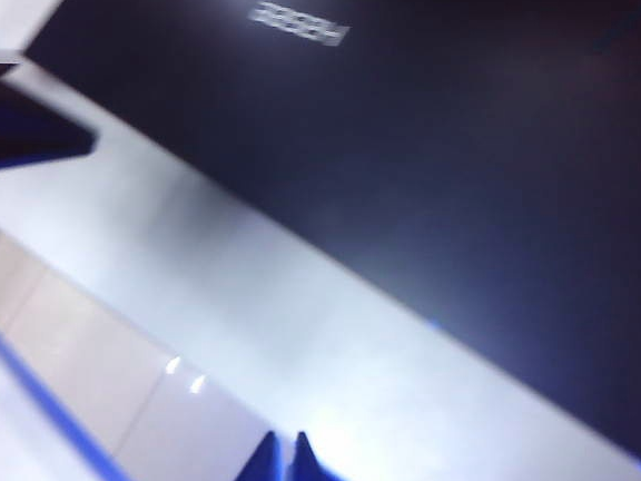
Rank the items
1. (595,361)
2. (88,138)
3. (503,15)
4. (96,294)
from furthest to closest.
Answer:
(96,294), (88,138), (503,15), (595,361)

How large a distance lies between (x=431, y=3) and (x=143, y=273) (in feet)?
0.675

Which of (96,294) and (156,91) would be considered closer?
(156,91)

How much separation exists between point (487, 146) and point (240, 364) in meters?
0.156

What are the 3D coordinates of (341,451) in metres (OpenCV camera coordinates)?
(0.009, 0.089, 0.215)

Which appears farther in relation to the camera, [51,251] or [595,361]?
[51,251]

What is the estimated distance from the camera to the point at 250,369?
245 millimetres

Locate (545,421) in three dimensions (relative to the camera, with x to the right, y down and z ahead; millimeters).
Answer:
(83, 67, 186)

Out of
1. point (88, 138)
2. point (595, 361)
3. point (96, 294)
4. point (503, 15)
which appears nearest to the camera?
point (595, 361)

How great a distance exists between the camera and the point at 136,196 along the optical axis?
0.314 m

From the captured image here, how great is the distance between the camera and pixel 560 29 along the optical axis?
162mm

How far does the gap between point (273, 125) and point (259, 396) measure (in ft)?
0.411

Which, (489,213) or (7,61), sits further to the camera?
(7,61)

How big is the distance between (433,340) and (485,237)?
77 mm

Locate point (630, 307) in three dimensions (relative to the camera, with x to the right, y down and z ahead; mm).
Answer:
(78, 17, 126)

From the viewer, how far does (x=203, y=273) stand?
27.4 cm

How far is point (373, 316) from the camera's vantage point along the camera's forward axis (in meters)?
0.227

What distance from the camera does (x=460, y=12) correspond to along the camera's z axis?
18.2 cm

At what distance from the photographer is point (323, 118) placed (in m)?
0.193

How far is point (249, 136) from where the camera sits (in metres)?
0.206

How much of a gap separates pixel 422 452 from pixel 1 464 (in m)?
0.257

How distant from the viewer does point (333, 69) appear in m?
0.199

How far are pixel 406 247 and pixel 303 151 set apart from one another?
2.31 inches
